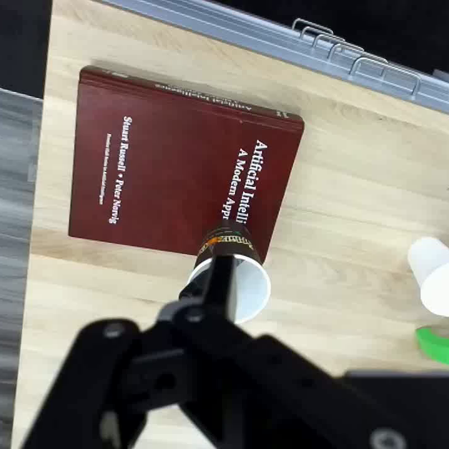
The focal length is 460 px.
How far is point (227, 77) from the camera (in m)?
0.515
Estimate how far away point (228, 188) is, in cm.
54.1
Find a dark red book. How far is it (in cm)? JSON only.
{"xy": [187, 151], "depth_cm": 51.4}
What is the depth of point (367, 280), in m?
0.677
